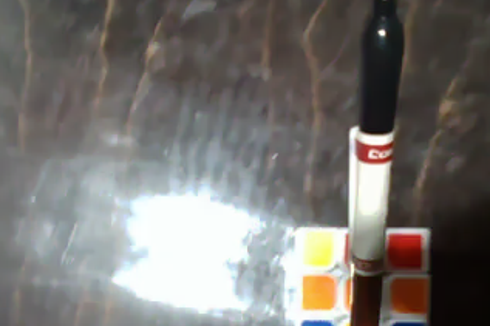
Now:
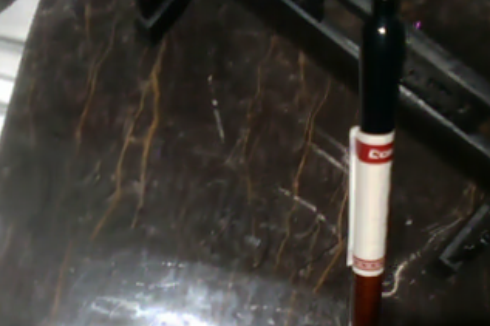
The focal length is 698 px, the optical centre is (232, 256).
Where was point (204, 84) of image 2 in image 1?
out of view
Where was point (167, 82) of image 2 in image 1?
out of view
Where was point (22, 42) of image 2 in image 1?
out of view
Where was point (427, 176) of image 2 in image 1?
out of view
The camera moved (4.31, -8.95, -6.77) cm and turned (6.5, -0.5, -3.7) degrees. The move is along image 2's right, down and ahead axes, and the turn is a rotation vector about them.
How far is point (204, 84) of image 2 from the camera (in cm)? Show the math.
Same point in image 1: out of view, so can't triangulate
Depth ~ 45.9 cm
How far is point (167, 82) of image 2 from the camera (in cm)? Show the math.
Same point in image 1: out of view, so can't triangulate
Depth ~ 46.1 cm
